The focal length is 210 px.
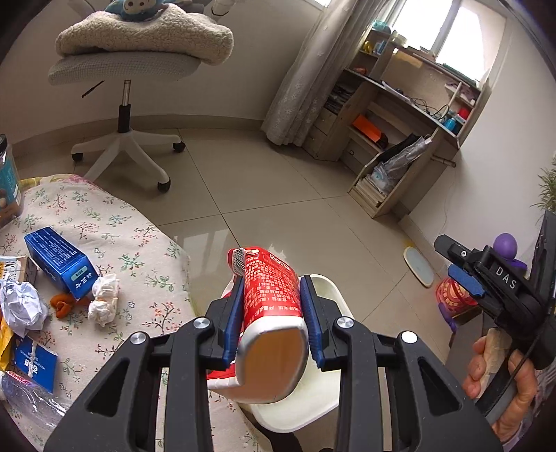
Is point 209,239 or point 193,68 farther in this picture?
point 209,239

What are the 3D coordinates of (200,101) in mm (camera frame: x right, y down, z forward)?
(-439, -776, 1065)

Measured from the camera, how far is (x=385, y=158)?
1087 millimetres

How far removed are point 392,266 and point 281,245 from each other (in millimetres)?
620

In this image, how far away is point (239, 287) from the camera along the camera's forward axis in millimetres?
109

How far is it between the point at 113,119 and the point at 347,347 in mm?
1337

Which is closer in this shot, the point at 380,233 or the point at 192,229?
the point at 192,229

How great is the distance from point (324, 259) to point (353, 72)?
1198 mm

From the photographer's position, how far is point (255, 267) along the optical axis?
0.123 m

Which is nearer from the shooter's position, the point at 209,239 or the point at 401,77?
the point at 209,239

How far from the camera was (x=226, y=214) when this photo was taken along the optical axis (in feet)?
2.578

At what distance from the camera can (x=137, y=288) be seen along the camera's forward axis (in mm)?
245

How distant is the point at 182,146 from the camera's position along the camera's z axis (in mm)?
938

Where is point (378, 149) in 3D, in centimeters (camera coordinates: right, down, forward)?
(70.1, -54.3, 124.4)

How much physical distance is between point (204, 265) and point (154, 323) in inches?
15.42

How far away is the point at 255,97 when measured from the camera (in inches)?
48.43

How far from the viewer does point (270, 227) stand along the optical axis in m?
0.833
